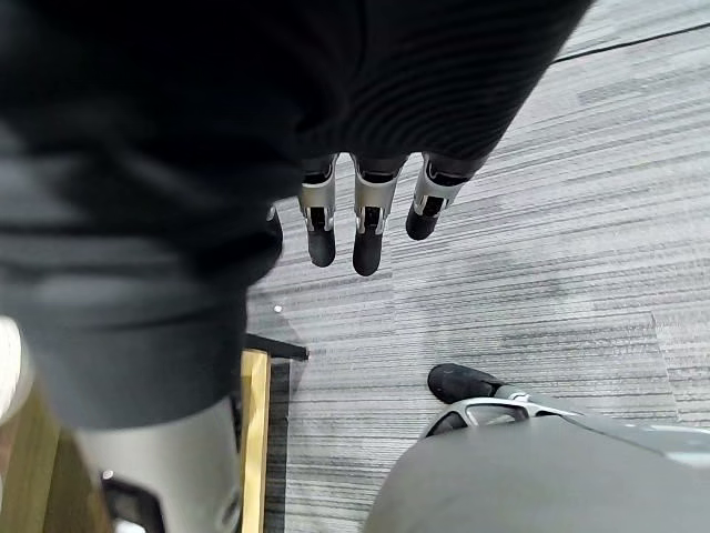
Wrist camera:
The range offset of the spot at pixel (587, 92) beyond the spot at pixel (649, 269) is 10.2 cm.
The depth of the spot at pixel (685, 96) is 51.8 cm.
The distance from the camera to the spot at pixel (687, 414) comes out to 42.3 cm.
From the lens, the spot at pixel (403, 342) is about 59.5 cm away.
The distance from the camera to the spot at pixel (40, 424) comes out to 26.0 cm.
The camera depth at the spot at pixel (696, 152) is 49.3 cm.
The vector from the spot at pixel (587, 92) to the spot at pixel (696, 152) has a length of 19.5 cm.
